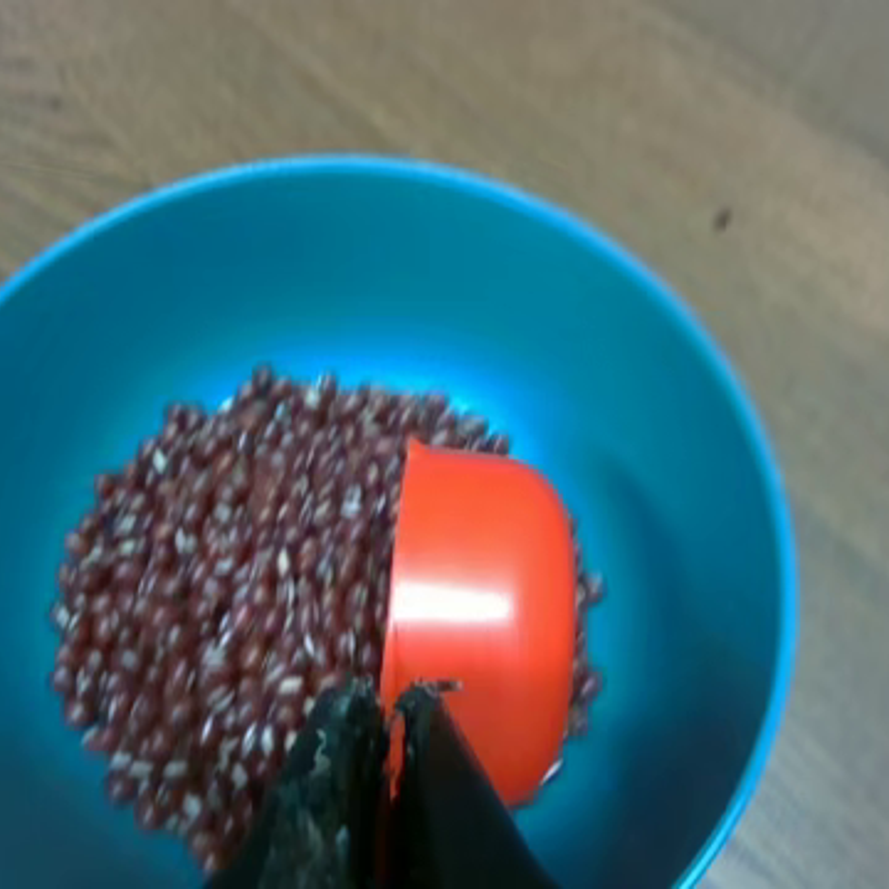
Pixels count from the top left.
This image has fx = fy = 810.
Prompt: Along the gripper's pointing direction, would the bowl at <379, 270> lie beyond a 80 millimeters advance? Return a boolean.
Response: true

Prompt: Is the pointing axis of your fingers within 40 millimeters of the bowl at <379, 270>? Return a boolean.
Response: true

